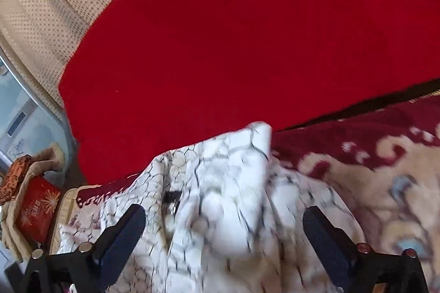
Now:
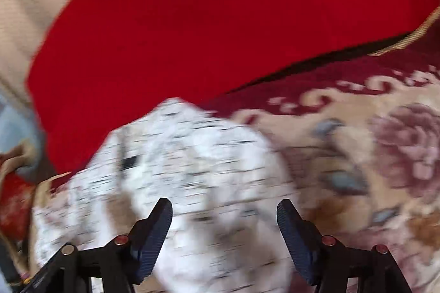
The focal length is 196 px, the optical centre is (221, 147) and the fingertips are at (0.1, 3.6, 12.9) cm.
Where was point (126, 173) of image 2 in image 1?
[167, 207]
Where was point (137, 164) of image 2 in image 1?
[177, 200]
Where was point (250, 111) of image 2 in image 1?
[320, 158]
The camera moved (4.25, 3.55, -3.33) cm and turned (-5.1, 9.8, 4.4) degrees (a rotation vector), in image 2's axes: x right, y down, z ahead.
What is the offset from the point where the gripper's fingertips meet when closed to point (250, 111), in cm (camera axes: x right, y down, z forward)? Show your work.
Same point in image 1: (320, 158)
Lens distortion: too large to triangulate
Depth by eye ≈ 27.9 cm
Right of the camera = (x - centre x) · depth / focal length = (250 - 221) · 27.9 / 196 = 4.1 cm
Down from the camera = (y - centre y) · depth / focal length = (111 - 147) · 27.9 / 196 = -5.1 cm
Offset = (right, down, depth) - fingertips = (4.1, -5.1, 27.9) - (0.1, 3.6, 12.9) = (4.0, -8.7, 15.0) cm
Between the fingers? no
